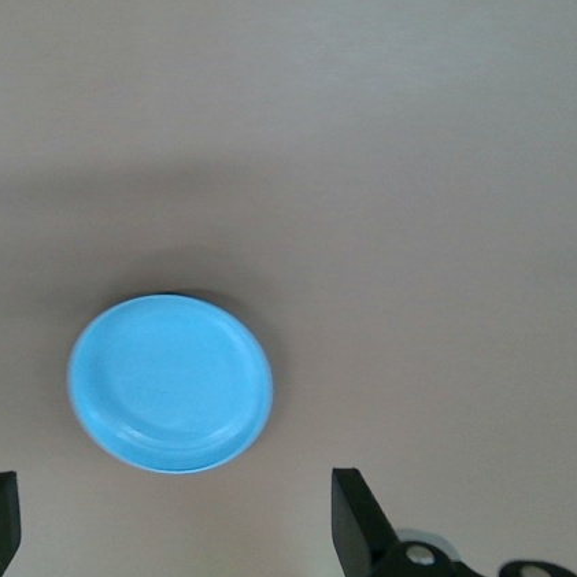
<question>Can you estimate how wide the blue plate located at column 169, row 378 actually is? [centimeters] Answer in JSON.</question>
<answer>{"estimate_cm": 19.9}</answer>
